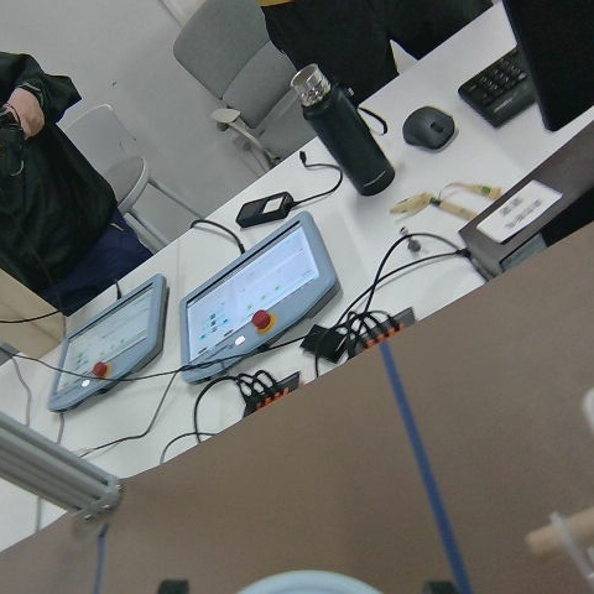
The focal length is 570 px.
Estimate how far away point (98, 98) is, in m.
2.293
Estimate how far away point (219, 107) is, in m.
2.391
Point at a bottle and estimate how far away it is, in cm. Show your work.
Pixel: (331, 111)
Edges: (299, 70), (384, 188)
Apparent size = √((384 - 299)² + (188 - 70)²) = 145 px
Actual size ≈ 23.1 cm
Depth = focal length × actual size / apparent size = 570 × 23.1 / 145 = 90.8 cm
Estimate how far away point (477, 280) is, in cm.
70.9
